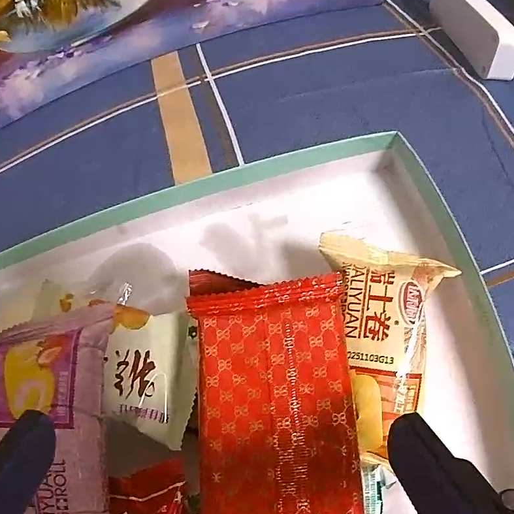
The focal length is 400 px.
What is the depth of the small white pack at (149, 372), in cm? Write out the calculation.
Physical span ≈ 5.1 cm
Edge pixels: (146, 435), (153, 317)
Span in the image = √((153 - 146)² + (435 - 317)²) = 118 px
Depth = focal length · physical span / span in the image = 400 · 5.1 / 118 = 17.3 cm
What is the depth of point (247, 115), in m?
0.266
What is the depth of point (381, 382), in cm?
14.4
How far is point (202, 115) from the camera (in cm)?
27.7
